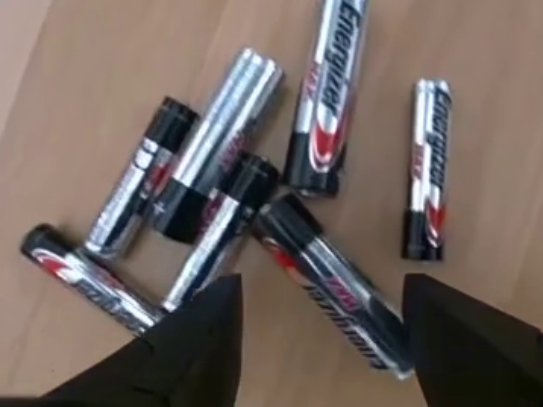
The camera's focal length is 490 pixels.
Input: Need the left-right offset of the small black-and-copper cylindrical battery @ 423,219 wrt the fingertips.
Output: 2.3cm right
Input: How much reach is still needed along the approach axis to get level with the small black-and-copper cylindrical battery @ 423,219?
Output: roughly 1.2cm
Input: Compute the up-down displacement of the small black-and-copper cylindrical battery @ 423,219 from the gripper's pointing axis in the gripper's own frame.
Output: 1.5cm up
